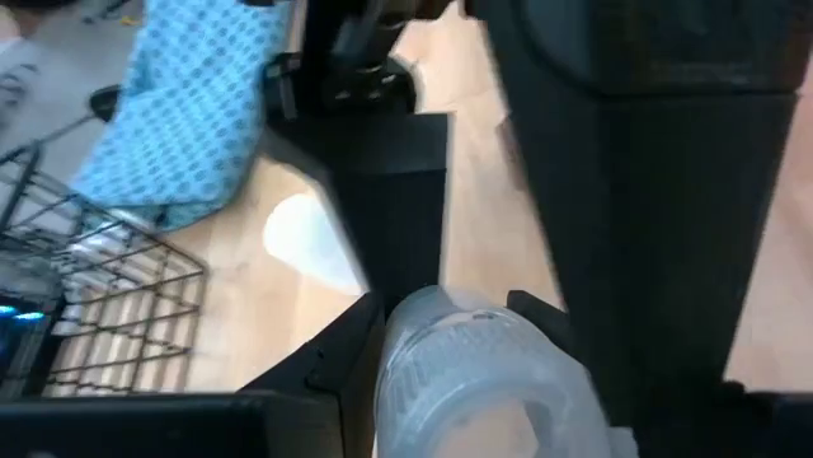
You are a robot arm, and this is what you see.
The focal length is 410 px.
The bottle at (477, 374) within 20 mm of the fingers' ends?
A) Yes B) No
Answer: B) No
